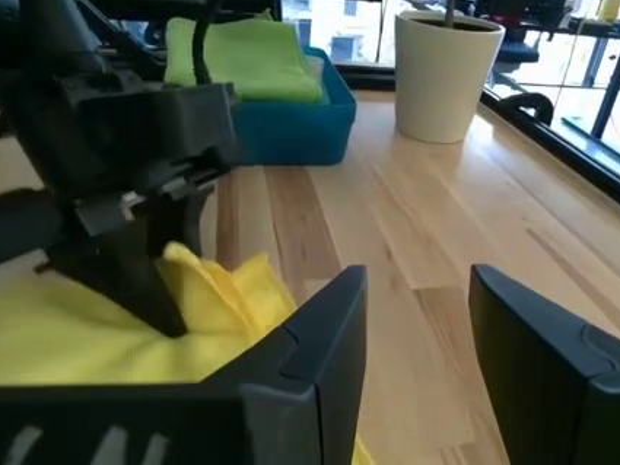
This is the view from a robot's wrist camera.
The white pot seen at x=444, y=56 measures 10.7 centimeters across.
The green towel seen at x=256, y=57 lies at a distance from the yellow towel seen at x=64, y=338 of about 34.7 centimeters.
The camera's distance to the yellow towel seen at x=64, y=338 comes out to 24.3 centimeters.
